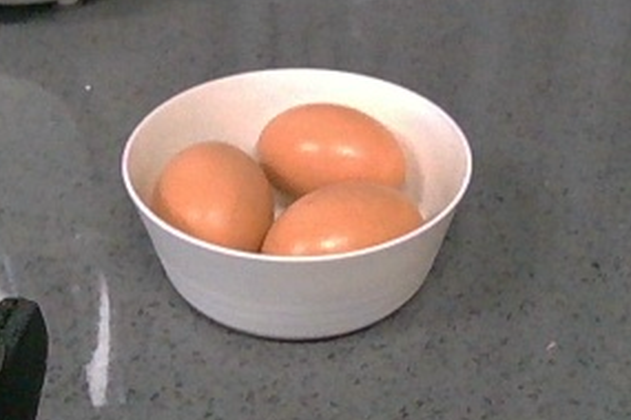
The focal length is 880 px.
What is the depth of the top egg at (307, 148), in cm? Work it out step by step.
Physical size ≈ 5.3 cm
Opposite edges: (257, 153), (396, 141)
Size in pixels = √((396 − 257)² + (153 − 141)²) = 140 px
Depth = focal length × physical size ÷ size in pixels = 880 × 5.3 ÷ 140 = 33.3 cm
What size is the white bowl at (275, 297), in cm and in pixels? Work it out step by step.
Physical size ≈ 10.8 cm
Opposite edges: (136, 204), (457, 204)
Size in pixels = 457 − 136 = 321 px
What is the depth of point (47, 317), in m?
0.300
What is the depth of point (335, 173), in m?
0.320
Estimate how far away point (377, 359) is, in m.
0.285
